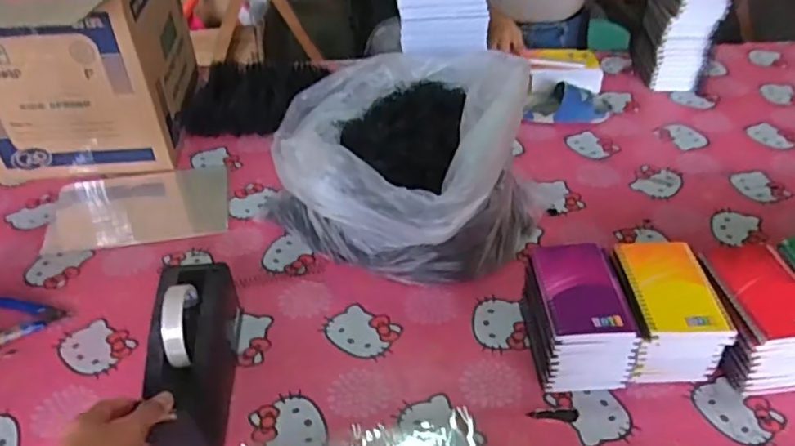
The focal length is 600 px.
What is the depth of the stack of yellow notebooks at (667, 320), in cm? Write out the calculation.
Opposite edges: (674, 242), (674, 382)
Actual span ≈ 15.8 cm
Span in pixels = 382 − 242 = 140 px
Distance = focal length × actual span ÷ span in pixels = 600 × 15.8 ÷ 140 = 67.7 cm
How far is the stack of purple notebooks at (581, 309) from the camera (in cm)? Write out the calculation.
Opposite edges: (579, 243), (578, 391)
Actual span ≈ 16.5 cm
Span in pixels = √((579 − 578)² + (391 − 243)²) = 148 px
Distance = focal length × actual span ÷ span in pixels = 600 × 16.5 ÷ 148 = 66.9 cm
